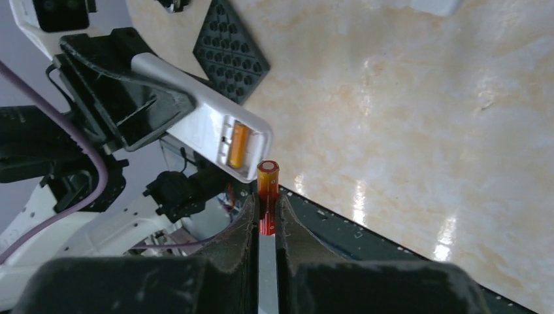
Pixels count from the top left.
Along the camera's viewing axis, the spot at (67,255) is 17.1 inches out.
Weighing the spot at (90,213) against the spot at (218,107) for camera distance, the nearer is the spot at (218,107).
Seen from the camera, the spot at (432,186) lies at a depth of 11.3 inches.
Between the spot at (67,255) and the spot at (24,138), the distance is 10.4 inches.
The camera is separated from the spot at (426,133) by 10.6 inches.
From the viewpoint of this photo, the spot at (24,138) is 10.0 inches away.
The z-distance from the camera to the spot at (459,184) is 10.5 inches.
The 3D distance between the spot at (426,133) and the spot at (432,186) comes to 2.3 inches.
